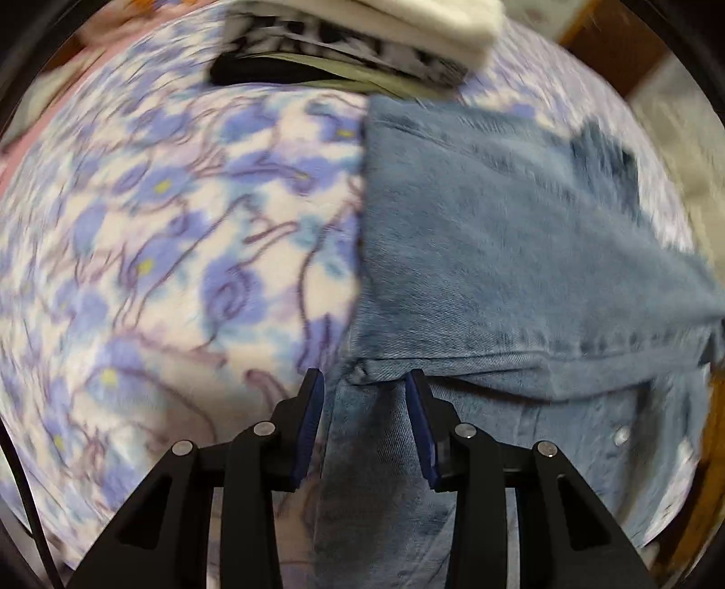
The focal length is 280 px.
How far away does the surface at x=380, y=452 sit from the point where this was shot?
Somewhere near 4.9 inches.
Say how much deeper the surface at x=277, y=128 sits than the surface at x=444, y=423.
That's about 4.1 inches.
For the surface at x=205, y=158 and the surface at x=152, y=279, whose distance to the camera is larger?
The surface at x=205, y=158.
